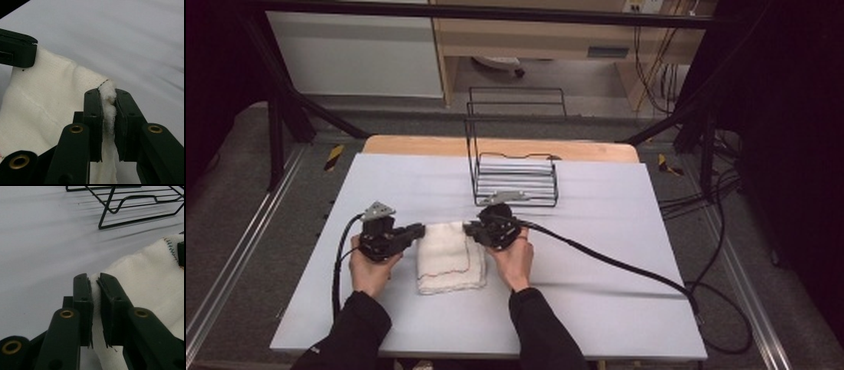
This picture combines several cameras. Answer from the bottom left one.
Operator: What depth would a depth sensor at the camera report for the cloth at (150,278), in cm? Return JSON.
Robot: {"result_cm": 12.7}
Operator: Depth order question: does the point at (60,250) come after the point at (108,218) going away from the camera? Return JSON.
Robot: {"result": false}
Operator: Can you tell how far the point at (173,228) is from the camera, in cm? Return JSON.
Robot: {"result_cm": 31.7}
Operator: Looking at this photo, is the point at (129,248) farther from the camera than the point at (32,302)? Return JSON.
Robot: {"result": true}
